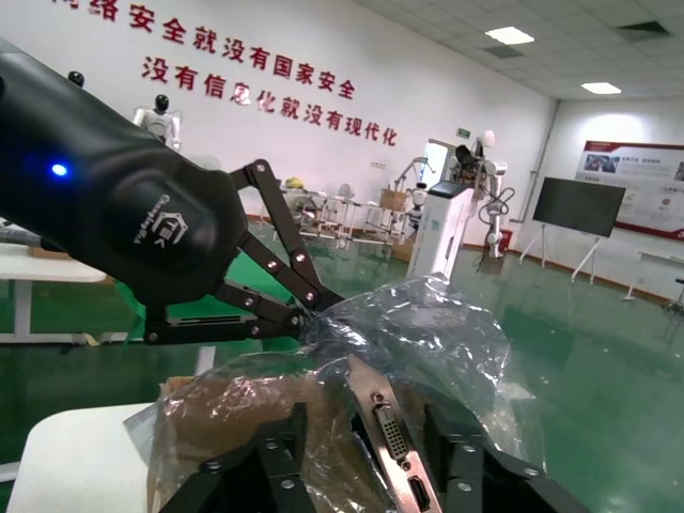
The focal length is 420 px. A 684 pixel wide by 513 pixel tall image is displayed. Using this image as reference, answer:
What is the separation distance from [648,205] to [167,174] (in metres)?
7.217

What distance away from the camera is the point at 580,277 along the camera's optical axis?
6.532 metres

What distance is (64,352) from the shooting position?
6.563 ft

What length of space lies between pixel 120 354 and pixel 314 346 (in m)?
2.233

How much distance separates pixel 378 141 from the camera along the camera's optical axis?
6.299 meters

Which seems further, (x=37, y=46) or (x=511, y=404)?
(x=37, y=46)

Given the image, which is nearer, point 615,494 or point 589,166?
point 615,494

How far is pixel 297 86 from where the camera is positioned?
5628 millimetres

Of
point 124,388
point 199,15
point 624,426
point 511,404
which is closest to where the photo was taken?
point 511,404

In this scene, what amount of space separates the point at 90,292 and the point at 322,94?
415.1 cm

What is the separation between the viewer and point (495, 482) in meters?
0.111

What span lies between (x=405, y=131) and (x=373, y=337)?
6.610 meters

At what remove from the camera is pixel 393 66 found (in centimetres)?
603.6

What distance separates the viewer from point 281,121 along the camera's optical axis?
224.01 inches

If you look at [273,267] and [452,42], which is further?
[452,42]

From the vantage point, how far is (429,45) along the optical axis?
6153 mm

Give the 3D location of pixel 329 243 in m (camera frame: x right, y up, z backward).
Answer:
(-0.200, 0.222, -5.766)

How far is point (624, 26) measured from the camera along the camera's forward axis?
15.157ft

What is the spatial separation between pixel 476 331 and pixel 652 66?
6906 millimetres

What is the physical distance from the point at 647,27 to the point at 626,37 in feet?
0.890

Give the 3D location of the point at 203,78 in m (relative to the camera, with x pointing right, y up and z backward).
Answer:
(-1.757, 2.260, -5.199)

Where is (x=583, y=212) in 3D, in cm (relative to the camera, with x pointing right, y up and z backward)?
(360.5, 71.3, -627.9)

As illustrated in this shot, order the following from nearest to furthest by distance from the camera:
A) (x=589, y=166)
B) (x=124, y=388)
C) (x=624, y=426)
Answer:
1. (x=124, y=388)
2. (x=624, y=426)
3. (x=589, y=166)
